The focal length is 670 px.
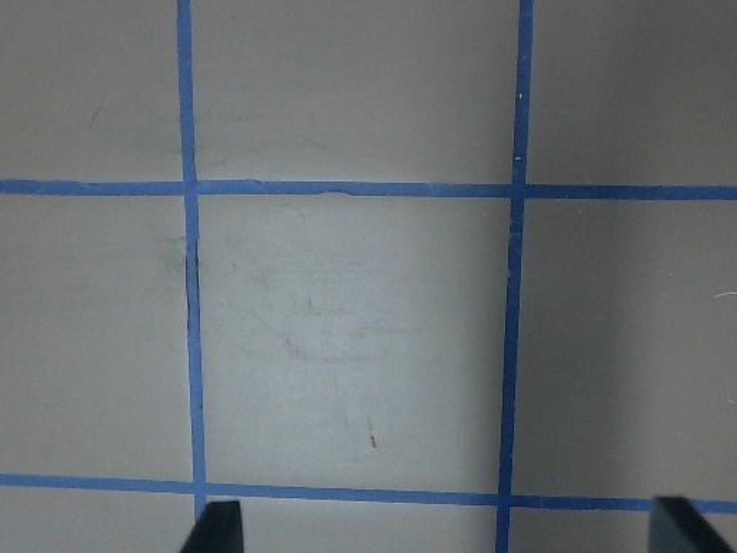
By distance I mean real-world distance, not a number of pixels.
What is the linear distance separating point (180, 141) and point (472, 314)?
0.249m

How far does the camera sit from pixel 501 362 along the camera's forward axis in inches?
19.53

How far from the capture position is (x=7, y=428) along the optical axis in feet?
1.777

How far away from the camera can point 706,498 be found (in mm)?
498

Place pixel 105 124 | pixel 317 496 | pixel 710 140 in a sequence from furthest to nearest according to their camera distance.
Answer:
pixel 317 496 > pixel 105 124 > pixel 710 140

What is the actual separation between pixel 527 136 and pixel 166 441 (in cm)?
36.1

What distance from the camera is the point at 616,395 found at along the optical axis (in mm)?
492

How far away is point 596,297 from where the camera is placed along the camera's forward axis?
482mm

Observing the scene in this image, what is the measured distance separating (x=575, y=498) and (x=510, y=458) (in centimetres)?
5.9

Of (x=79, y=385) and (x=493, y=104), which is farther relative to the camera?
(x=79, y=385)

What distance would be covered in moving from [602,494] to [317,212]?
0.305 meters

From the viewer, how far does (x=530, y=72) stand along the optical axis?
0.461 meters

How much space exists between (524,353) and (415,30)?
9.68 inches

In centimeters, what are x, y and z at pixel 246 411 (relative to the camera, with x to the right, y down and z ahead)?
(-9.4, 10.4, 52.1)

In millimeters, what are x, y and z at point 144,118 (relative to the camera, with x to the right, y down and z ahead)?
(-163, -115, 492)

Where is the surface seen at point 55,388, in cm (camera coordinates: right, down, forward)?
(-24.6, 8.8, 53.2)

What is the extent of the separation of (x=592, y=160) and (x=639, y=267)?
0.085 metres

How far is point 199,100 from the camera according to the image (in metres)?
0.486

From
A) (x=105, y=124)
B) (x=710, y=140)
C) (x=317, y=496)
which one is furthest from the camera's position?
(x=317, y=496)

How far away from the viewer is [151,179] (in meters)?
0.498

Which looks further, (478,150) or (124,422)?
(124,422)

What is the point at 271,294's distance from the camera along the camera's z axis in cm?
50.4

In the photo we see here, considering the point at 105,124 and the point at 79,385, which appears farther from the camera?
the point at 79,385
